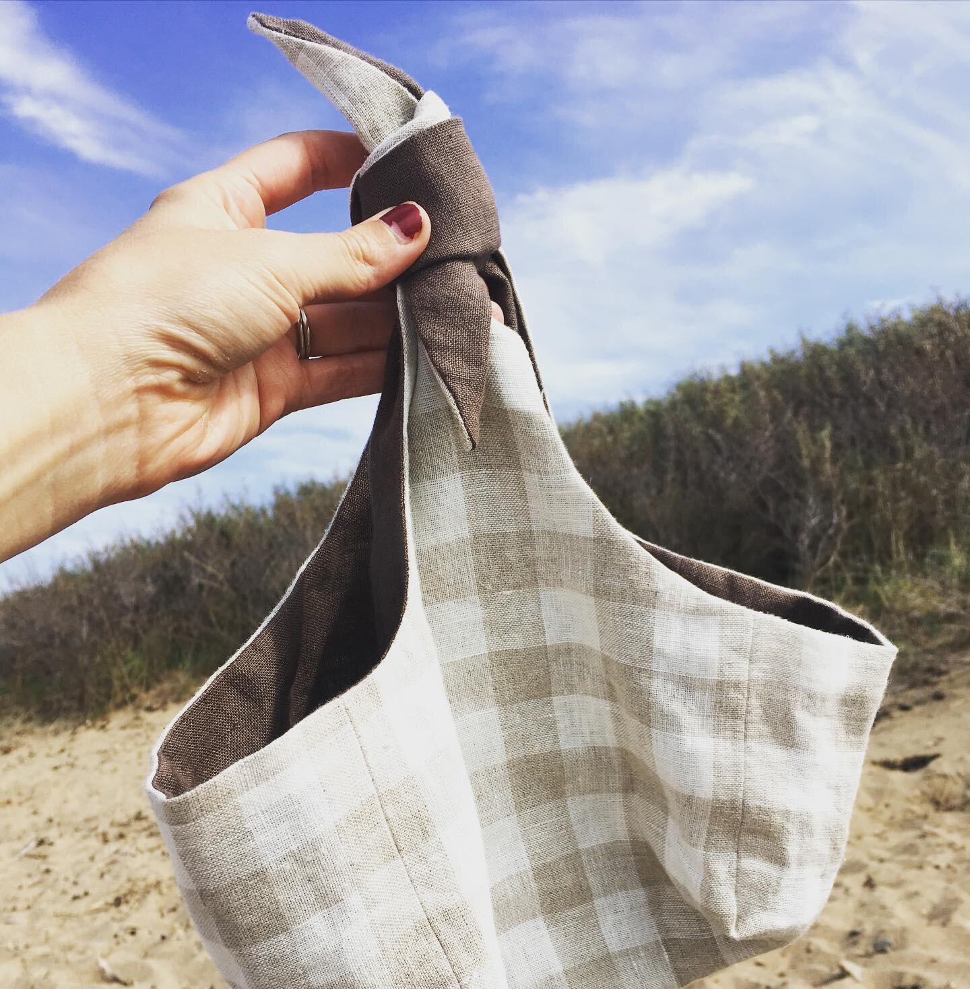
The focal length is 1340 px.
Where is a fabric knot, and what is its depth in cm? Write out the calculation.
Position in the image: (445, 256)
Endpoints: (422, 131), (475, 443)
Size in pixels = √((475 - 422)² + (443 - 131)²) = 316 px
Physical size ≈ 10.0 cm
Depth = focal length × physical size / size in pixels = 1340 × 10.0 / 316 = 42.4 cm
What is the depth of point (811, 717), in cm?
41.8
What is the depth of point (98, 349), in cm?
42.9
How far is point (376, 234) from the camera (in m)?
0.42
